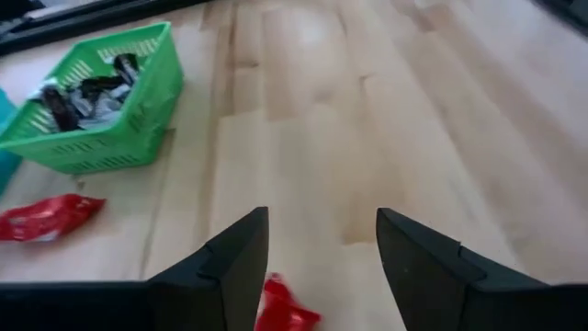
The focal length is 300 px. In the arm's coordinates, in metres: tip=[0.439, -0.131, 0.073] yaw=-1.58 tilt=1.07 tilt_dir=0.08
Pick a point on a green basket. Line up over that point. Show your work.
Green basket: pixel (101, 146)
Spot straight below the gripper: (337, 289)
Gap right in the image ≈ -0.168 m
Gap up in the image ≈ 0.102 m
Image right, in the arm's axes = (cos(yaw), sin(yaw)) = (cos(-1.58), sin(-1.58)) = (-0.009, -1.000)
Image up, in the arm's axes = (-sin(yaw), cos(yaw)) = (1.000, -0.009)
Move = gap right × image right + gap up × image up = -0.168 × (-0.009, -1.000) + 0.102 × (1.000, -0.009) = (0.104, 0.167) m
Goal = tip + move = (0.439, -0.131) + (0.104, 0.167) = (0.543, 0.036) m
Length of the move = √(0.104² + 0.167²) = 0.197 m
Already lined up (within 0.02 m)? 0.197 ≥ 0.02, so no
